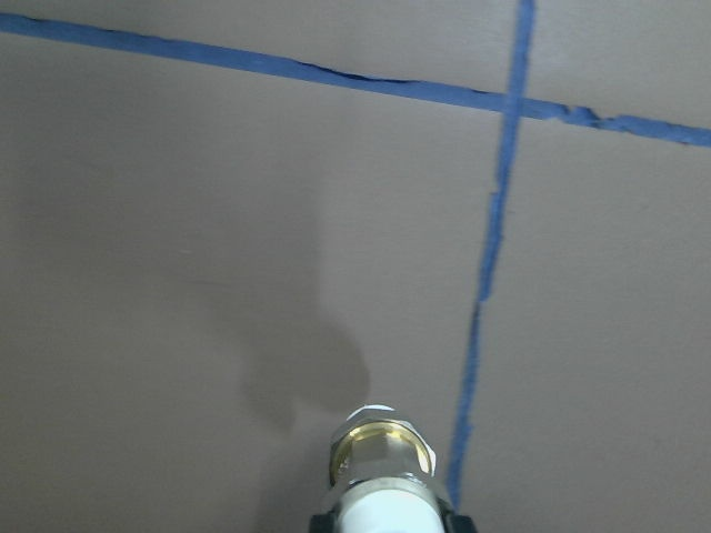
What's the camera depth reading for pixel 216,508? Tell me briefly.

Roughly 26.3 cm.

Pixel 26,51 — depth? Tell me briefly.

The camera is 25.5 cm from pixel 26,51.

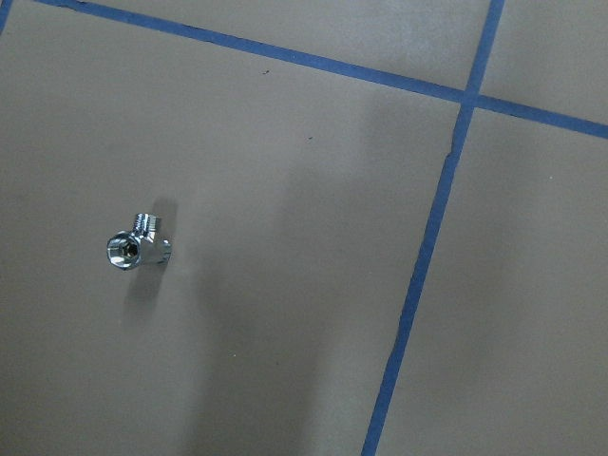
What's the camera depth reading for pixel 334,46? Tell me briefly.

Roughly 35.1 cm.

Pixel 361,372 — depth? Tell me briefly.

The camera is 33.4 cm from pixel 361,372.

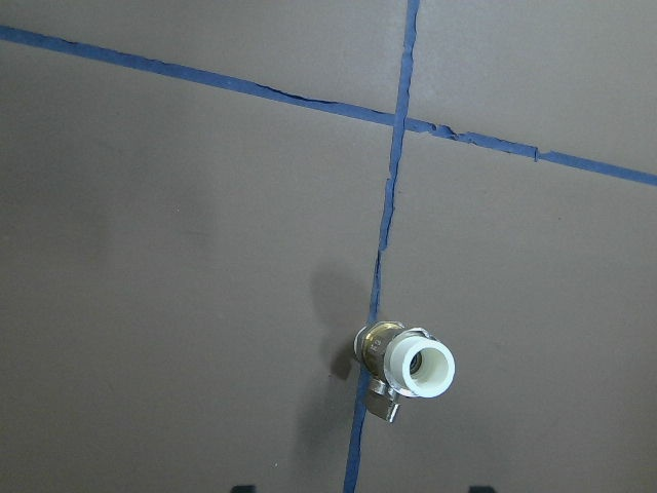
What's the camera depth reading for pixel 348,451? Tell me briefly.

Roughly 35.5 cm.

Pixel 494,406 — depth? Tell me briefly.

The camera is 38.3 cm from pixel 494,406.

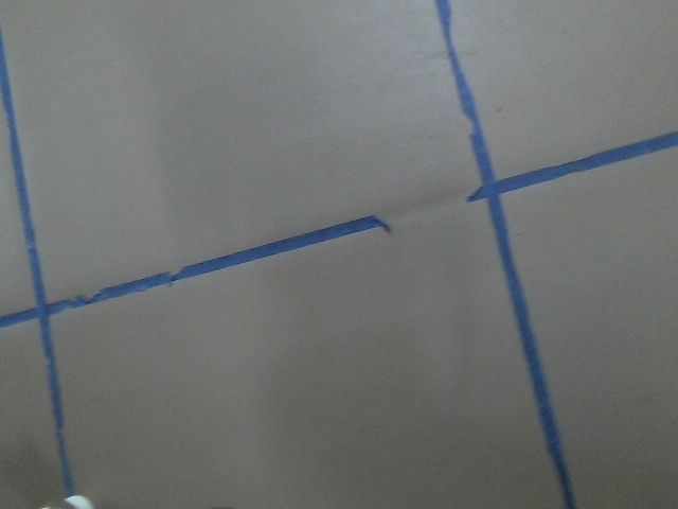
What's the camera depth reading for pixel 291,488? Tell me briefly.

Roughly 38.4 cm.

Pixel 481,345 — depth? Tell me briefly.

The camera is 36.7 cm from pixel 481,345.

